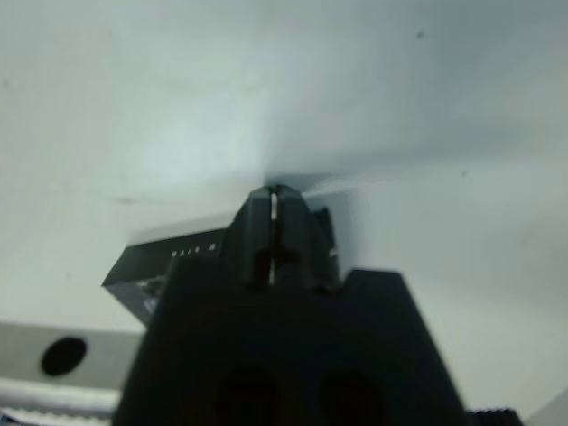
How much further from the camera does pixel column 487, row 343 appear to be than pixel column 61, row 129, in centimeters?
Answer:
roughly 8.4 cm
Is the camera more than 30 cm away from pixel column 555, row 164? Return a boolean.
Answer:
false
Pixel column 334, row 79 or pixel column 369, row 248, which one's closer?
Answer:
pixel column 334, row 79
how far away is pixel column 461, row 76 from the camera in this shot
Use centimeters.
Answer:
roughly 8.9 cm
